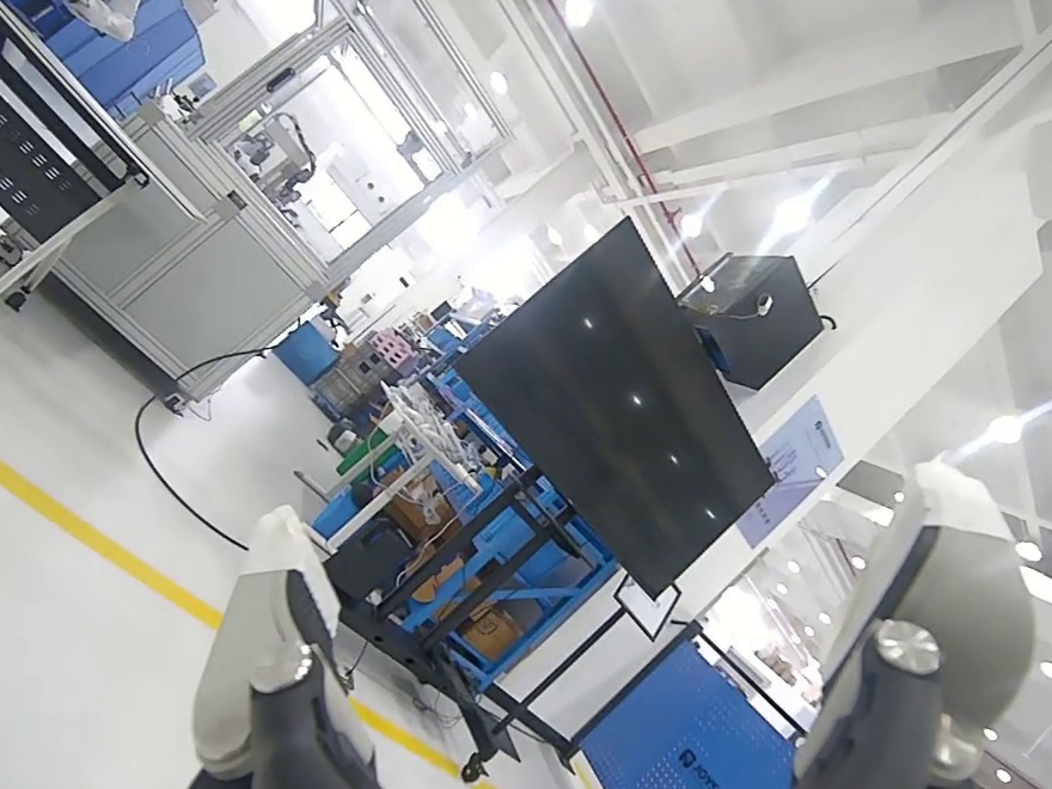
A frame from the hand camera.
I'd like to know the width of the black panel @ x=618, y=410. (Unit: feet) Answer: 2.6 ft
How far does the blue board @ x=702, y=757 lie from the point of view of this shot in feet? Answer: 9.9 ft
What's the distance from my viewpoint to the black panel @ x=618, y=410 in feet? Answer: 7.2 ft
